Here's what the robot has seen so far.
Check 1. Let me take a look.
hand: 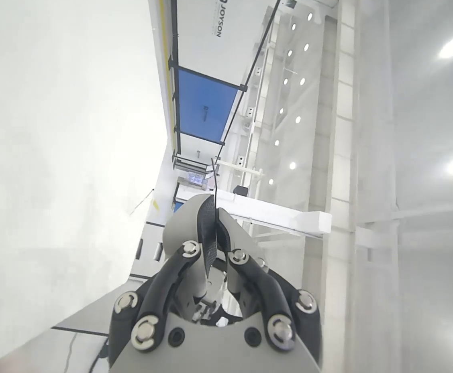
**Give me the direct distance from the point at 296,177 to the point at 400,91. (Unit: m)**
2.36

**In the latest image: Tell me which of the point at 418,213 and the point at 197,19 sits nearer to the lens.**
point at 197,19

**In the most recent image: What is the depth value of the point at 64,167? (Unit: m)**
0.23

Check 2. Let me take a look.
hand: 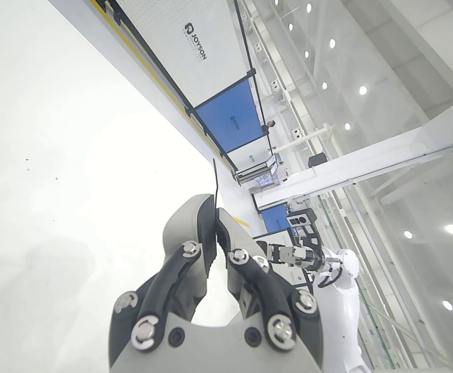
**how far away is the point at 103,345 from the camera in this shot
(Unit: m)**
0.17

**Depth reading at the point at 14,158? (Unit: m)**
0.17

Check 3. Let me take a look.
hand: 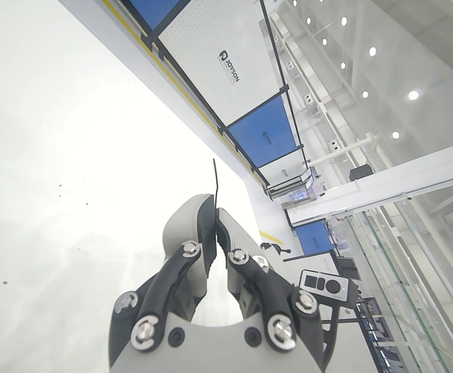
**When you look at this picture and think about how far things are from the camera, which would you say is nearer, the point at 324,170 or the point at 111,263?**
point at 111,263

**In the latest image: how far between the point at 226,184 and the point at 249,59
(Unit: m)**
1.96

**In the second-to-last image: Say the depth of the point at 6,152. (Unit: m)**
0.16

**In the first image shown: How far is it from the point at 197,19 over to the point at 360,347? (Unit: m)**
5.13

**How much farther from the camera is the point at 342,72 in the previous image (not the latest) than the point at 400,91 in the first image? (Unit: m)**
0.95

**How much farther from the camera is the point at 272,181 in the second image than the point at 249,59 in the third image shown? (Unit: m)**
2.19

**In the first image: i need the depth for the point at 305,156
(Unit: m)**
4.78

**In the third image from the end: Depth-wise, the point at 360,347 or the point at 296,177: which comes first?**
point at 360,347

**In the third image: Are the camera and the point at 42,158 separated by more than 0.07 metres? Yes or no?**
yes

